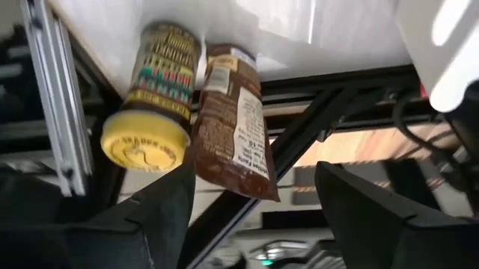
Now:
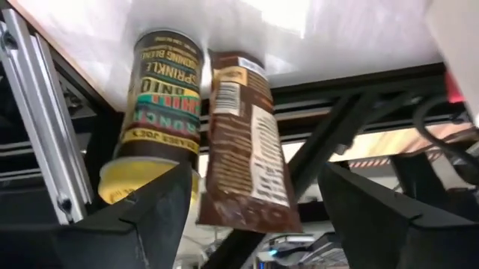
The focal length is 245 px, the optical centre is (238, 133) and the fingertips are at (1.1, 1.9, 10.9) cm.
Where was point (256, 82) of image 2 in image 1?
[245, 70]
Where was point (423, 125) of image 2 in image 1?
[405, 125]
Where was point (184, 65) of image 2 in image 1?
[182, 48]
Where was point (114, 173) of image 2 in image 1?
[116, 124]
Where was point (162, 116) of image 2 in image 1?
[160, 85]
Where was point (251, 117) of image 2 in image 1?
[239, 97]
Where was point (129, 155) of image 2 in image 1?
[131, 109]
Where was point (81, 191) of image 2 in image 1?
[84, 164]
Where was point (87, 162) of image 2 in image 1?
[91, 141]
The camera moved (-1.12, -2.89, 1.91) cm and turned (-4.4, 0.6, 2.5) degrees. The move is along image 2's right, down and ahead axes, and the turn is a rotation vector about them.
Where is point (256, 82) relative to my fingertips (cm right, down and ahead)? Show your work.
Same point in image 1: (245, 70)
Lens distortion: small
Corrected for the turn = (245, 70) rotated by (4.4, -0.6, -2.5) degrees = (239, 49)
Shift in y = 49 − 82 = -33 px
Pixels from centre = 49 − 133 = -84 px
Depth = (focal length × move down − pixels from centre × move ahead) ÷ shift = (245 × (-2.89) − (-84) × 1.91) ÷ (-33) = (-708.05 − (-160.44)) ÷ (-33) = -547.61 ÷ (-33) = 16.6 cm
Right of the camera = (x − centre x) × depth ÷ focal length = (256 − 238) × 16.6 ÷ 245 = 1.2 cm
Down from the camera = (y − centre y) × depth ÷ focal length = (82 − 133) × 16.6 ÷ 245 = -3.5 cm
Offset = (right, down, depth) − fingertips = (1.2, -3.5, 16.6) − (1.1, 1.9, 10.9) = (0.1, -5.4, 5.7) cm
Is that point where the fingertips would close? no
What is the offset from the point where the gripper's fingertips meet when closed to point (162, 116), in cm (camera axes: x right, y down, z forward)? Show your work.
Same point in image 1: (160, 85)
Lens distortion: small
Corrected for the turn = (160, 85) rotated by (4.4, -0.6, -2.5) degrees = (153, 69)
Shift in y = 69 − 116 = -47 px
Pixels from centre = 69 − 133 = -64 px
Depth = (focal length × move down − pixels from centre × move ahead) ÷ shift = (245 × (-2.89) − (-64) × 1.91) ÷ (-47) = (-708.05 − (-122.24)) ÷ (-47) = -585.81 ÷ (-47) = 12.5 cm
Right of the camera = (x − centre x) × depth ÷ focal length = (162 − 238) × 12.5 ÷ 245 = -3.9 cm
Down from the camera = (y − centre y) × depth ÷ focal length = (116 − 133) × 12.5 ÷ 245 = -0.9 cm
Offset = (right, down, depth) − fingertips = (-3.9, -0.9, 12.5) − (1.1, 1.9, 10.9) = (-5.0, -2.8, 1.6) cm
Is that point where the fingertips would close? no
